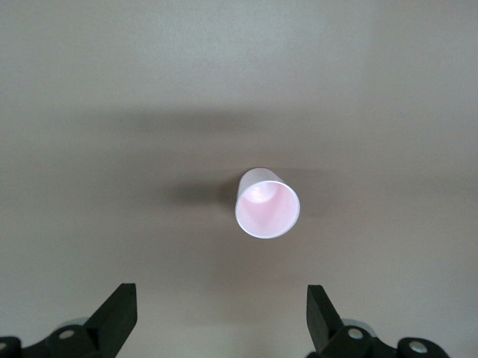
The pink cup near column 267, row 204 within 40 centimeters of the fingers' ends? Yep.
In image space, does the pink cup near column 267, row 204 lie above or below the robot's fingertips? Above.
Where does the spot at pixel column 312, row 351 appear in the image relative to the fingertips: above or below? Below.
